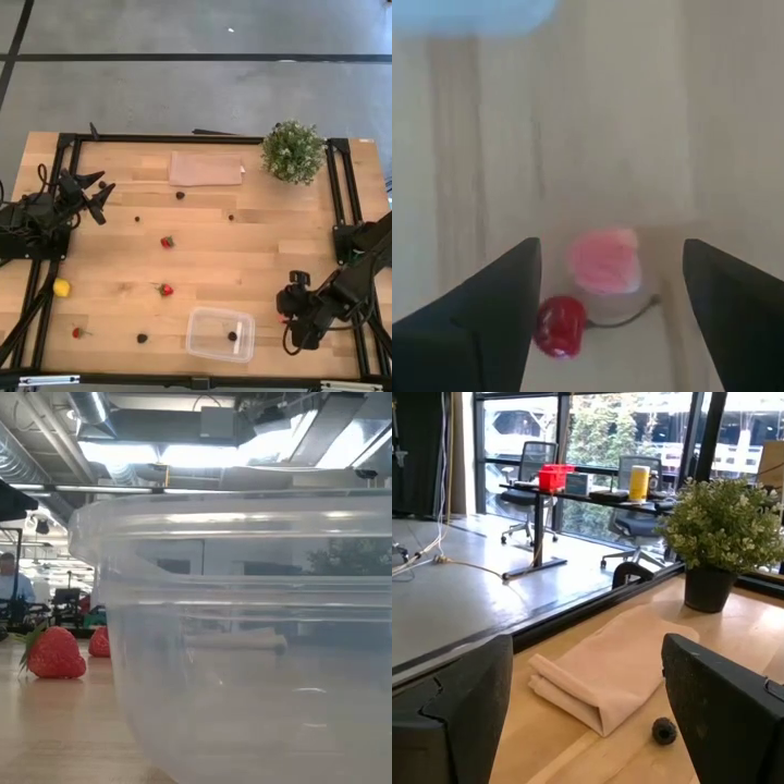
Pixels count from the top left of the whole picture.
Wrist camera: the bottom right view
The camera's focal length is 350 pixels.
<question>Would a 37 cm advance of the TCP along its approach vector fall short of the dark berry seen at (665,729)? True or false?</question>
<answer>False.</answer>
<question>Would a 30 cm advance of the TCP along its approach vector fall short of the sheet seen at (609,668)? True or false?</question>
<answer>False.</answer>
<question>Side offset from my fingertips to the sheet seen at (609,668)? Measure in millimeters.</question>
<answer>right by 49</answer>
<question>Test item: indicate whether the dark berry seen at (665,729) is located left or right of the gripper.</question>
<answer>right</answer>
